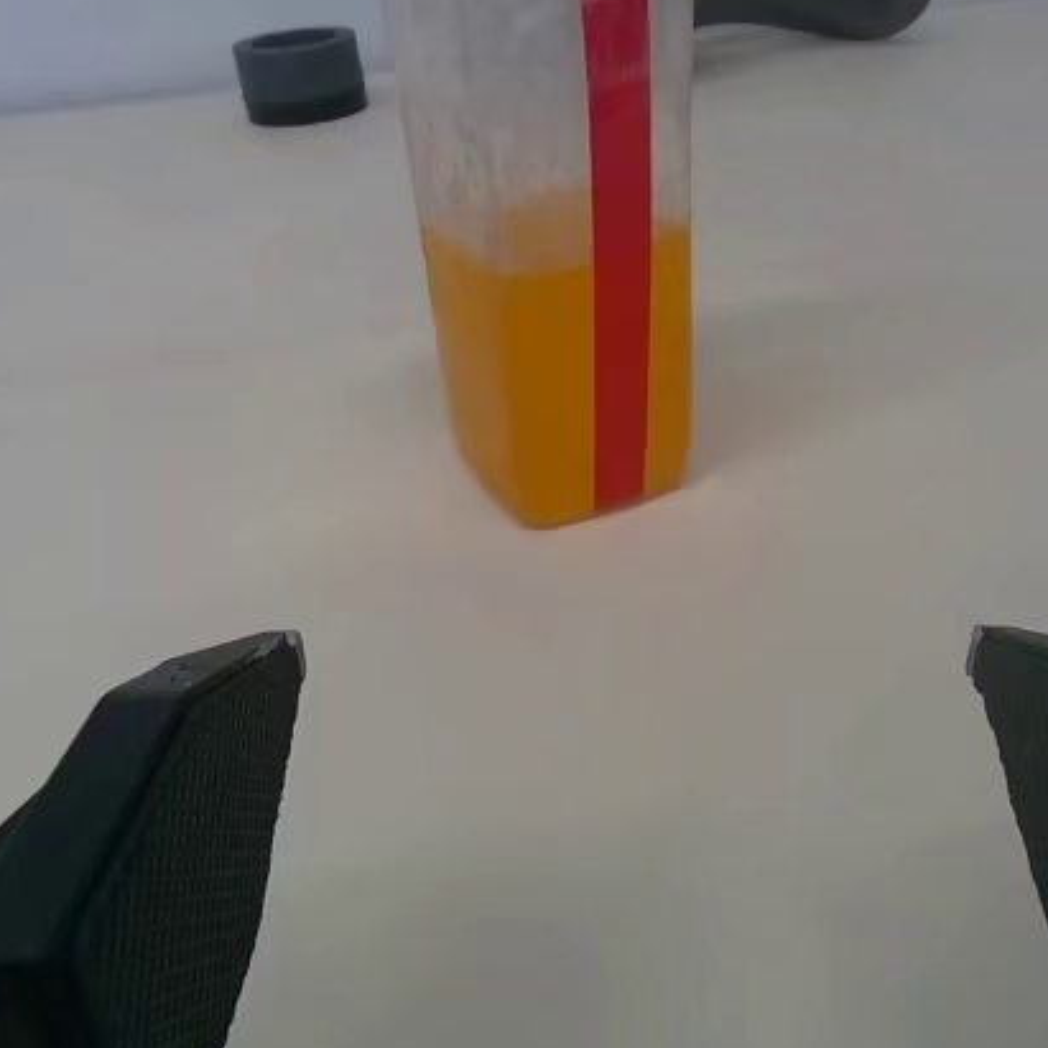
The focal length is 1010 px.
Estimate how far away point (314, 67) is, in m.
0.499
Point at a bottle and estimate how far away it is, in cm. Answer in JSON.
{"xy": [554, 230], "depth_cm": 18.6}
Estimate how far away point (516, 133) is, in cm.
17.4
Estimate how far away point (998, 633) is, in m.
0.100
